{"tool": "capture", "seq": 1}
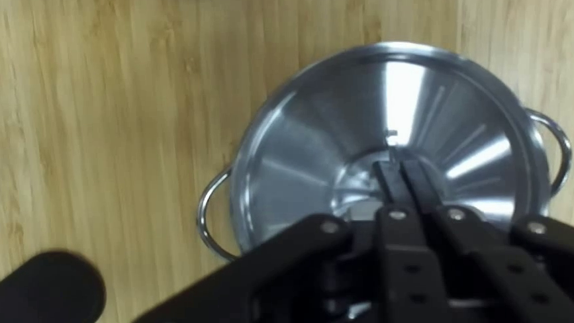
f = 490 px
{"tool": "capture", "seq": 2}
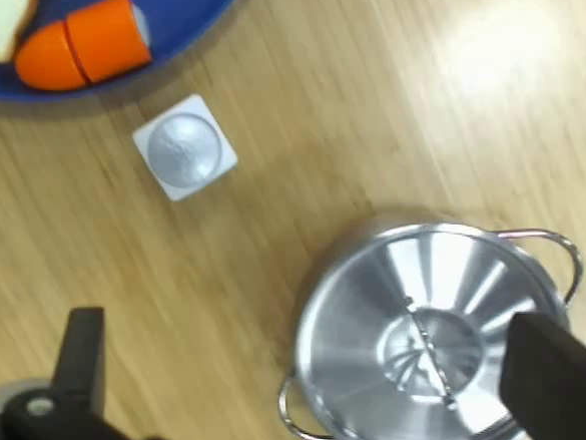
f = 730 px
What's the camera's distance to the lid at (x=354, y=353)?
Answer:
About 0.345 m.
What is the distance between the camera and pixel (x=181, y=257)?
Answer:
About 0.389 m.
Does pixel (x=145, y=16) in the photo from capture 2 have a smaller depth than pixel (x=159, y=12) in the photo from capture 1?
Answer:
Nope.
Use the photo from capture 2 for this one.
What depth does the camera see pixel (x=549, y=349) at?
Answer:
About 0.151 m.
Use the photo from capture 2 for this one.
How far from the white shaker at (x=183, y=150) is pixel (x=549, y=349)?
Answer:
About 0.195 m.
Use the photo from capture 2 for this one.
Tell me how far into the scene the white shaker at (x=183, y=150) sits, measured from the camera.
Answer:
About 0.312 m.
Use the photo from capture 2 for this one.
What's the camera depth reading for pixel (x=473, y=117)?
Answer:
About 0.383 m.
